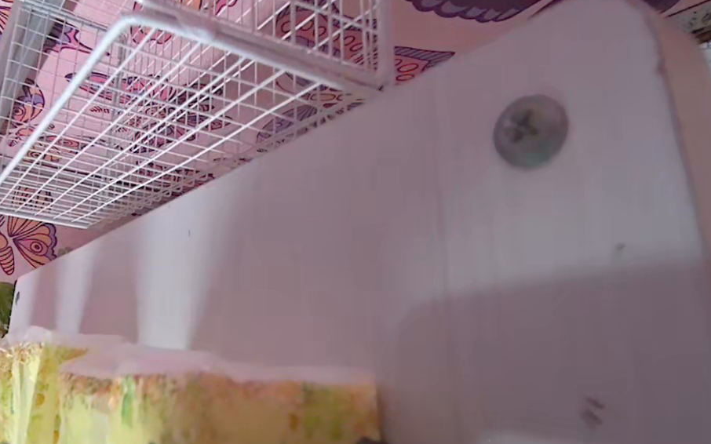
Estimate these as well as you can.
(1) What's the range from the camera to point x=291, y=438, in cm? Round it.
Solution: roughly 10cm
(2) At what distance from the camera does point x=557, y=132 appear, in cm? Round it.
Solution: roughly 10cm
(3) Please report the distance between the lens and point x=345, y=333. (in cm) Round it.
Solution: roughly 13cm
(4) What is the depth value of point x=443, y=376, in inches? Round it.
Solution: roughly 4in
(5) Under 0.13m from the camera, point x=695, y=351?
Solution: yes
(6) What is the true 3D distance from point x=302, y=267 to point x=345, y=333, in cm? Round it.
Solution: roughly 2cm
